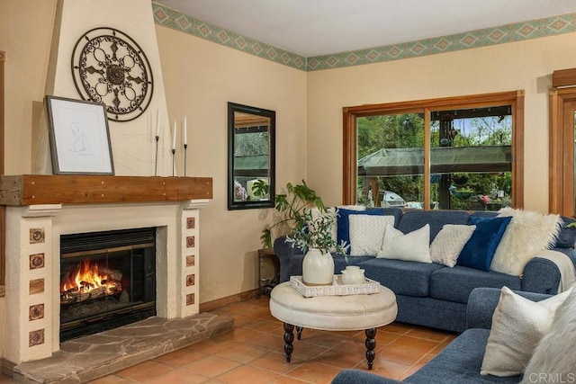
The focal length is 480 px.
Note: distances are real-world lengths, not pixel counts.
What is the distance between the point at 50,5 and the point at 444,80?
12.2ft

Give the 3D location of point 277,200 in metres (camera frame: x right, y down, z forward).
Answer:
(-0.12, 0.10, 5.45)

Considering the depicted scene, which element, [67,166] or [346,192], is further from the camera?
[346,192]

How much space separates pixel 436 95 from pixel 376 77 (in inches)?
28.9

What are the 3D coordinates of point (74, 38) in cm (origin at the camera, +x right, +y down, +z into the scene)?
(-148, -107, 334)

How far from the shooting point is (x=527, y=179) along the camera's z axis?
4.65 m

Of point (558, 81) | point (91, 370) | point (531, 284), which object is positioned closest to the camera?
point (91, 370)

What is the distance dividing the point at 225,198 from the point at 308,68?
2.17 metres

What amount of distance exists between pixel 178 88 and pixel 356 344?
269 centimetres

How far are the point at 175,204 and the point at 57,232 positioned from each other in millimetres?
1027

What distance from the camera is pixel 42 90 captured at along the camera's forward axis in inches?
131

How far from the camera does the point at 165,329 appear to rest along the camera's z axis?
365 centimetres

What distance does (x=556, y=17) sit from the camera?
4.43 meters

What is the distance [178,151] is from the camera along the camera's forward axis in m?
4.37

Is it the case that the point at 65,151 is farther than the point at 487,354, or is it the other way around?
the point at 65,151

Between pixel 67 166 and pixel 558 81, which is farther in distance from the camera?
pixel 558 81

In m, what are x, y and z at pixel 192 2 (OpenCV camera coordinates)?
(-0.81, -1.61, 4.09)

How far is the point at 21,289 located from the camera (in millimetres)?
2928

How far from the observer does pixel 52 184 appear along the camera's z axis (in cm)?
301

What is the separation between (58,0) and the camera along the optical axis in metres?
3.37

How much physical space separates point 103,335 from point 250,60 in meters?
3.14

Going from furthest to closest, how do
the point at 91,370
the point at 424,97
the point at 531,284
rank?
the point at 424,97 → the point at 531,284 → the point at 91,370

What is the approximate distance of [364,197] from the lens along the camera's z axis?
5.79m
